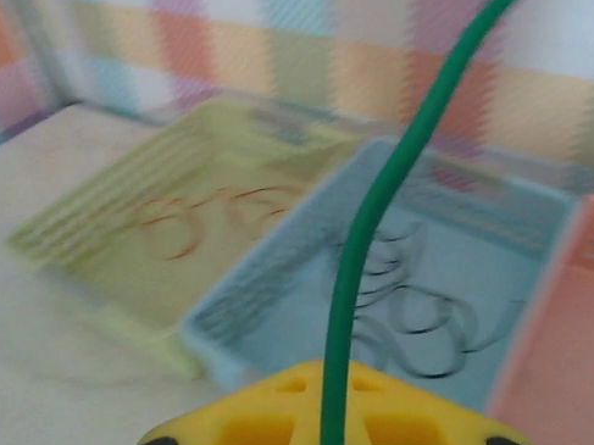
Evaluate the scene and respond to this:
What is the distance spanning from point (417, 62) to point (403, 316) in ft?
0.825

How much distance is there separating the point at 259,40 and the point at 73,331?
0.368m

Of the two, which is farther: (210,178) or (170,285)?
(210,178)

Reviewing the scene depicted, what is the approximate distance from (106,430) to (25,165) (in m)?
0.437

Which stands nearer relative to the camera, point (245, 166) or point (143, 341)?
point (143, 341)

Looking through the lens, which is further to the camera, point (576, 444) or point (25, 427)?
point (25, 427)

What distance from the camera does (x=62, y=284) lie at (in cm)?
38.8

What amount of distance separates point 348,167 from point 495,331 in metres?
0.202

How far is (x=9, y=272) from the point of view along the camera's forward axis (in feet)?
1.707

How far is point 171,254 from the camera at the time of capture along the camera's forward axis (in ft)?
1.683

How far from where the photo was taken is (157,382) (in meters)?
0.410

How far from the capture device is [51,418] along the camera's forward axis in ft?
1.296

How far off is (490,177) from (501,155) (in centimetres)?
6.2

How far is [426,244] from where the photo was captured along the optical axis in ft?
1.605

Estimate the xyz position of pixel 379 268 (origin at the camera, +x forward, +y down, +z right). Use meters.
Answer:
(0.472, 0.045, 0.082)

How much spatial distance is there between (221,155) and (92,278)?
22.4cm

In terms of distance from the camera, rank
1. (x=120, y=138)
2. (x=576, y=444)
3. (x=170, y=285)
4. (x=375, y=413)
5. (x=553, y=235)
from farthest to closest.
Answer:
1. (x=120, y=138)
2. (x=170, y=285)
3. (x=553, y=235)
4. (x=576, y=444)
5. (x=375, y=413)

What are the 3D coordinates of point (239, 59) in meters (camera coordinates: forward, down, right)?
(0.591, -0.203, -0.071)

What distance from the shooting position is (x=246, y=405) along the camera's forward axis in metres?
0.074

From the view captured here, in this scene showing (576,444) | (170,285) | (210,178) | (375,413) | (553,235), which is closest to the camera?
(375,413)

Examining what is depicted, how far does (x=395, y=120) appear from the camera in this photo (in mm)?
529

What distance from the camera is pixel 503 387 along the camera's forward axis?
28.9 centimetres

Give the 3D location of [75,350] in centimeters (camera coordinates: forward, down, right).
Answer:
(44.1, 11.4, -19.8)
